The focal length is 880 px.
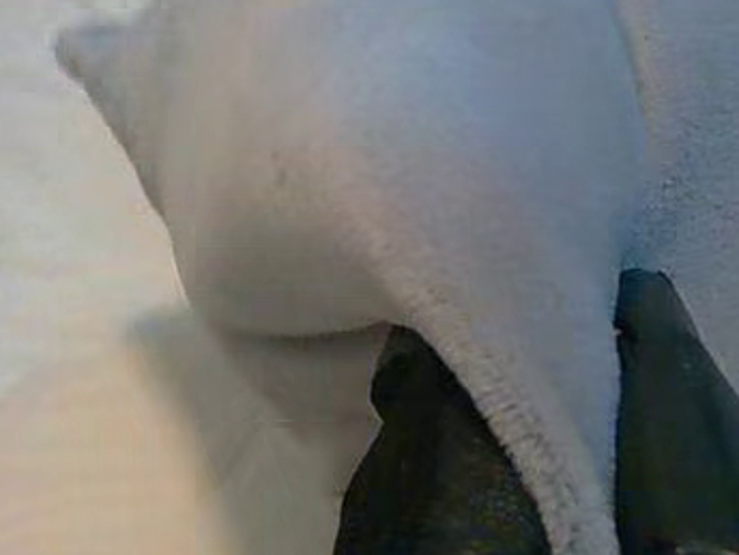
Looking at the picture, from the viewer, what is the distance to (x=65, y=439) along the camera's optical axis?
1.300ft

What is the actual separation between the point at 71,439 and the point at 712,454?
0.373m

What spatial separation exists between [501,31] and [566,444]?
0.149 feet

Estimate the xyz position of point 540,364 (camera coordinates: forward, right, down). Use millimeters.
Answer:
(63, 12, 6)

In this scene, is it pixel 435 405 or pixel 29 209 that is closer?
pixel 435 405

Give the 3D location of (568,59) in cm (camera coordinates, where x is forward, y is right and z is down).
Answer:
(9.1, 2.1, -2.3)

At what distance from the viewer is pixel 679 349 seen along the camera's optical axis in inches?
2.66

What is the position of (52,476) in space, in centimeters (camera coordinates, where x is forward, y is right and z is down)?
(38.1, -12.9, 8.2)

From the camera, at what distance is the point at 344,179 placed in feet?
0.236

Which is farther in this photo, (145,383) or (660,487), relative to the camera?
(145,383)

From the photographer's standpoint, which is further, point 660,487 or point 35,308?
point 35,308

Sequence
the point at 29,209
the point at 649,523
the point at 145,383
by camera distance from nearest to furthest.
the point at 649,523, the point at 145,383, the point at 29,209

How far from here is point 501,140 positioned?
0.073 metres

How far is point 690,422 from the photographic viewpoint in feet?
0.201

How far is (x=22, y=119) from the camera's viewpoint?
2.208 ft

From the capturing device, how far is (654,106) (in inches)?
4.01

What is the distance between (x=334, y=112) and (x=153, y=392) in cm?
35.5

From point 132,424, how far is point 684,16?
0.337 metres

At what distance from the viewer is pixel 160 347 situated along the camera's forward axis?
43.9 centimetres

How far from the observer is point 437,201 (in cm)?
6.7

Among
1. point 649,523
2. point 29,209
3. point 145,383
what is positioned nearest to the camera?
point 649,523

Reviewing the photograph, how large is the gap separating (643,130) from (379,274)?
46 mm
